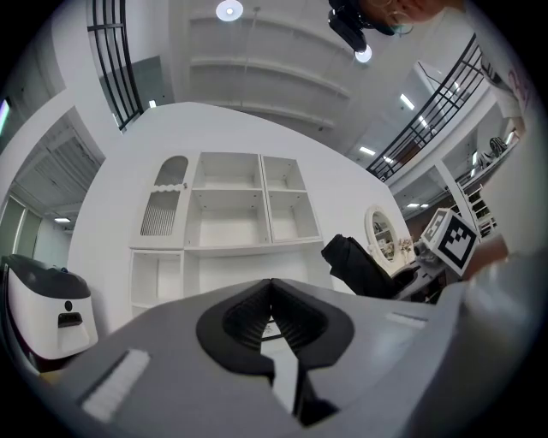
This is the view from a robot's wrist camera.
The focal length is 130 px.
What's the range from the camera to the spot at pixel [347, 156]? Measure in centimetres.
575.9
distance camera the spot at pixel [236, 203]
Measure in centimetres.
81.2
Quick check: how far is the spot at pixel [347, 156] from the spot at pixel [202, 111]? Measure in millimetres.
6721
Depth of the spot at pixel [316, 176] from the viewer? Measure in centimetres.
128.3
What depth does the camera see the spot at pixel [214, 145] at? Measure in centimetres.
113.4
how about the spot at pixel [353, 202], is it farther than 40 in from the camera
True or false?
True
